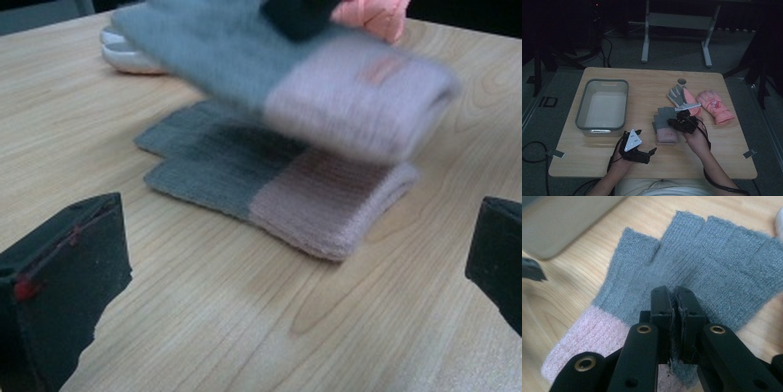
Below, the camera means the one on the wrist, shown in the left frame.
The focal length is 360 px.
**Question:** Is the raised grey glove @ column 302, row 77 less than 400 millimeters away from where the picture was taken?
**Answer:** yes

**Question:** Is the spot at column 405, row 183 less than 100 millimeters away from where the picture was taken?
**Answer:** no

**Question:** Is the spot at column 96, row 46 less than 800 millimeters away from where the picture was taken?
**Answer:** yes

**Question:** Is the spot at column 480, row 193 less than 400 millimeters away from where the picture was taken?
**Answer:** yes

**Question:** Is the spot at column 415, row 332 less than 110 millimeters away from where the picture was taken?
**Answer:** no

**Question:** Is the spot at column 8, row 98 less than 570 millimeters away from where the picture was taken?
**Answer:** yes

